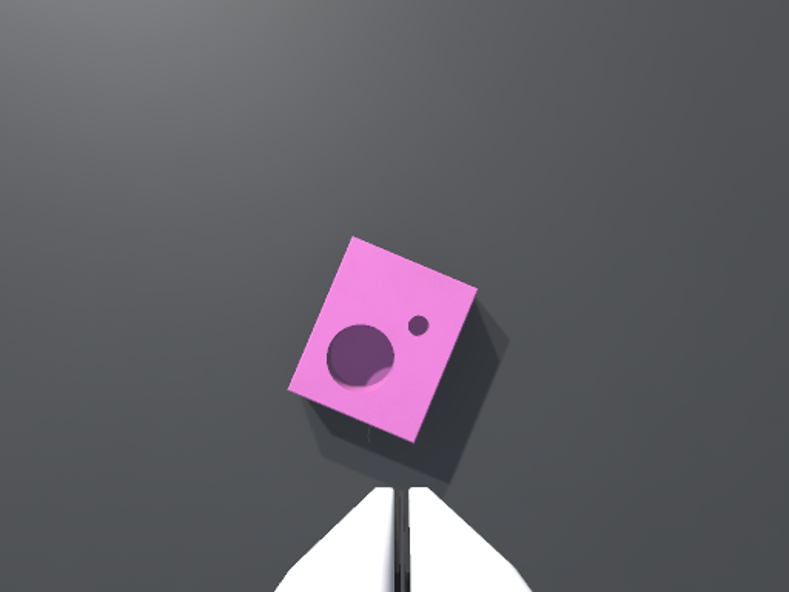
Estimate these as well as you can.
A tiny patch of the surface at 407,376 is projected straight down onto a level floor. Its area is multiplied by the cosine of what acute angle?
around 0 deg
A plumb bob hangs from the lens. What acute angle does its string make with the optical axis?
around 1 deg
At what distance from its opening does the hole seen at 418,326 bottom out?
around 0.3 inches
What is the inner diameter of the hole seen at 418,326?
around 0.3 inches
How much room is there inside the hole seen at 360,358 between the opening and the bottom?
around 0.6 inches
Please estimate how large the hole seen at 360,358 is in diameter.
around 1.0 inches
